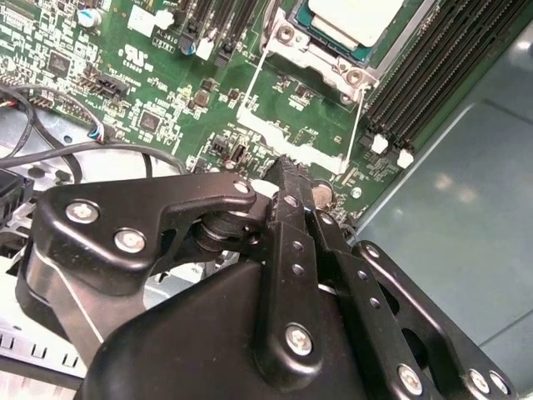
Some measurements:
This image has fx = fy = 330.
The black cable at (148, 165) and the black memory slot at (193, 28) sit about ten centimetres from each other.
